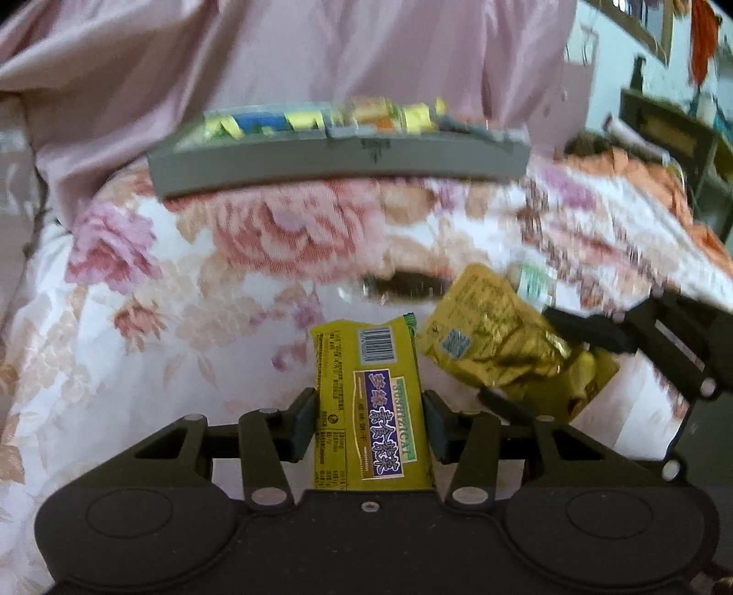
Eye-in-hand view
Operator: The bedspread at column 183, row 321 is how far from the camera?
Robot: The depth is 8.8 in.
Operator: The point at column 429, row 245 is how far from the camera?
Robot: The depth is 12.0 in.
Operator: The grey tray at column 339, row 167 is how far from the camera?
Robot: The depth is 10.0 in.
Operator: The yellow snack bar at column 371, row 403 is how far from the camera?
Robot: The depth is 5.6 in.
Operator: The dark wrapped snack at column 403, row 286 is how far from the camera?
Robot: The depth is 10.2 in.
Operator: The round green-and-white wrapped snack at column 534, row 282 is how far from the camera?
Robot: The depth is 10.1 in.
